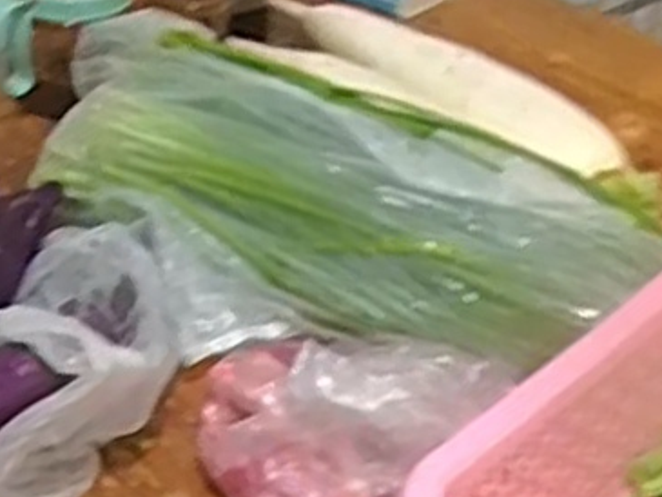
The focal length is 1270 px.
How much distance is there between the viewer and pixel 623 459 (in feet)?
1.829

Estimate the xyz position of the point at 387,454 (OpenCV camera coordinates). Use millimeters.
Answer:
(21, 83, 527)

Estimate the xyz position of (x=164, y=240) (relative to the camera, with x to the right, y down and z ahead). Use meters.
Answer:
(-0.081, -0.004, 0.612)

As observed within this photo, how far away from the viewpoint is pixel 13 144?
76.8cm

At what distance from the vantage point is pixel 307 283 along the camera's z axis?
0.604m

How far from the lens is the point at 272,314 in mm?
612

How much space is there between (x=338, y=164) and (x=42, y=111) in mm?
233

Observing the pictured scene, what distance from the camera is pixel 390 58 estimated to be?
0.801 metres

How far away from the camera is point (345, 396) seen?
529 millimetres

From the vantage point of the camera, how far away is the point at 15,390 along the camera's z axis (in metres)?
0.503

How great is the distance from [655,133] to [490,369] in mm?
391

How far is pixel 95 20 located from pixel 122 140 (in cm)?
14.0

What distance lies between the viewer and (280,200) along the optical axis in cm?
62.1

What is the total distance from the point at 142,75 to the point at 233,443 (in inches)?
9.63

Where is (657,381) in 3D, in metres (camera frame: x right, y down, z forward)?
(0.134, 0.056, 0.563)

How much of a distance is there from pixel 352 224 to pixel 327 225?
1.2 cm

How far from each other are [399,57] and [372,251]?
233 mm

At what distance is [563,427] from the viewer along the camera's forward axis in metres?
0.516
